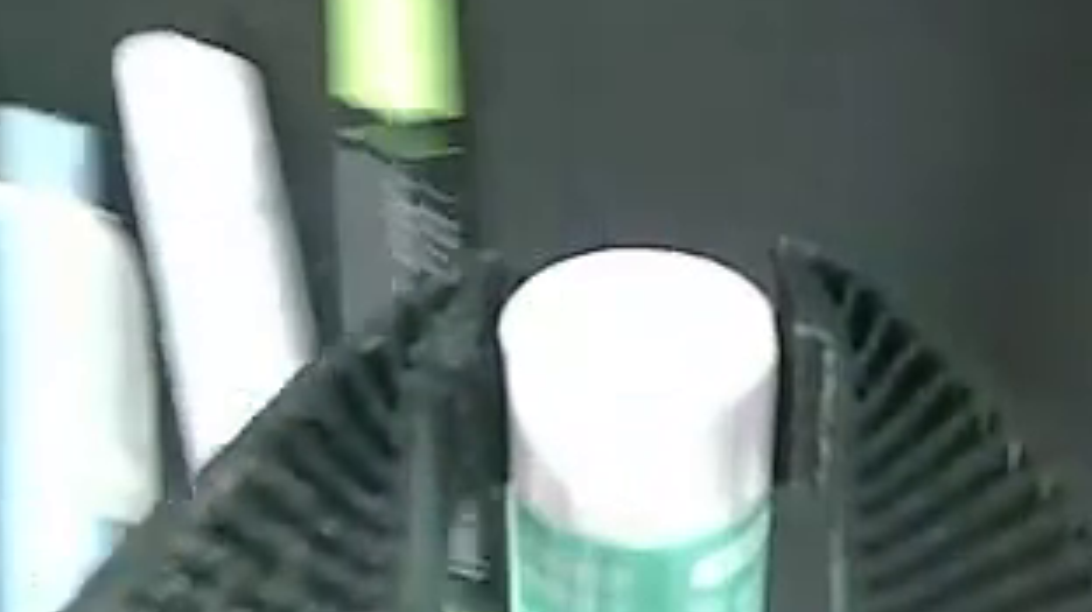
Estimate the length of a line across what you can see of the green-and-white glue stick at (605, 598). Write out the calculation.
True span ≈ 2.1 cm
Endpoints: (509, 598), (764, 598)
Span in the image = 764 - 509 = 255 px
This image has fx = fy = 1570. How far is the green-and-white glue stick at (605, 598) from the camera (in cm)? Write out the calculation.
Distance from the camera = focal length · true span / span in the image = 1570 · 2.1 / 255 = 12.9 cm
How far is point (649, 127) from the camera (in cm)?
23.2
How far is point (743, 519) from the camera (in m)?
0.127
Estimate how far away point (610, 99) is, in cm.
23.2
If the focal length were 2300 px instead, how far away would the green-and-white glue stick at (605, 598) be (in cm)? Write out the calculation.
Distance from the camera = focal length · true span / span in the image = 2300 · 2.1 / 255 = 18.9 cm
